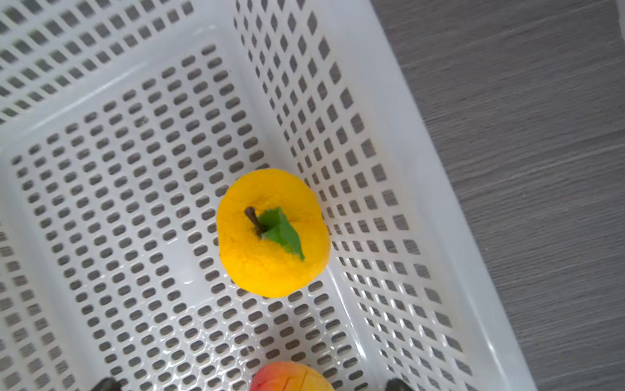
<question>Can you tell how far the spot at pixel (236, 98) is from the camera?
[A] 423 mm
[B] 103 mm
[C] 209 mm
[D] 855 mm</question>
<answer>C</answer>
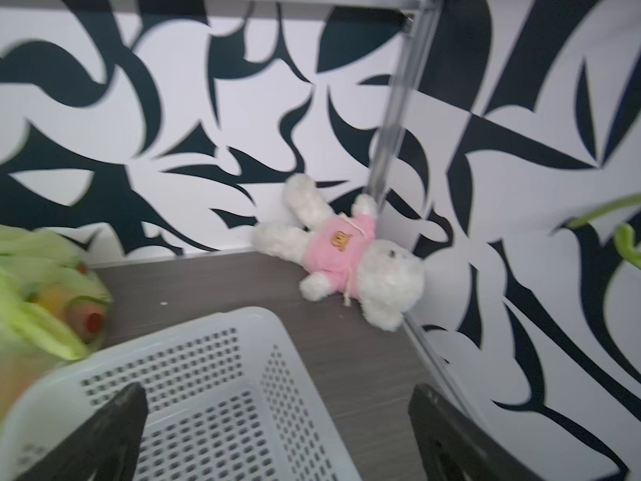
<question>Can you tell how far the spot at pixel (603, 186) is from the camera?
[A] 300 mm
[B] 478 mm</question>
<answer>A</answer>
